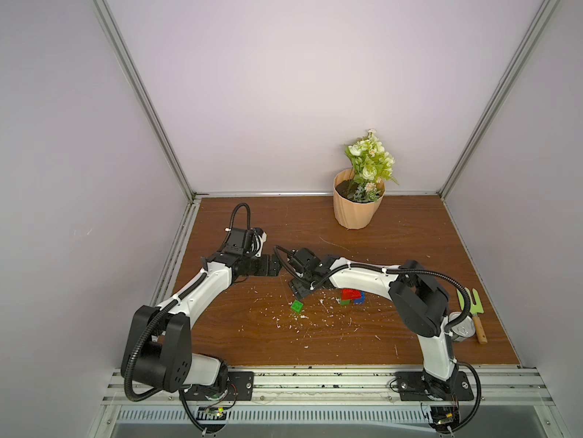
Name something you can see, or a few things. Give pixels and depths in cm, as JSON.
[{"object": "aluminium front rail frame", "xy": [274, 388], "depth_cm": 76.1}, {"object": "beige ribbed flower pot", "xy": [351, 214], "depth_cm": 100.3}]
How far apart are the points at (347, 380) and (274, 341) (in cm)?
24.1
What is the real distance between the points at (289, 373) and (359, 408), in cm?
21.1
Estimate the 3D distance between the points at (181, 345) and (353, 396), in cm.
53.6
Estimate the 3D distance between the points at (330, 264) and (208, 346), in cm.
48.4
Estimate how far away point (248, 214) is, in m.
0.79
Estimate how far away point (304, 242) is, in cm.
107.3
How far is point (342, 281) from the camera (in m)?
0.63
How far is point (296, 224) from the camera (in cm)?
113.0
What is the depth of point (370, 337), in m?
0.84
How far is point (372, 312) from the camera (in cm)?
88.4
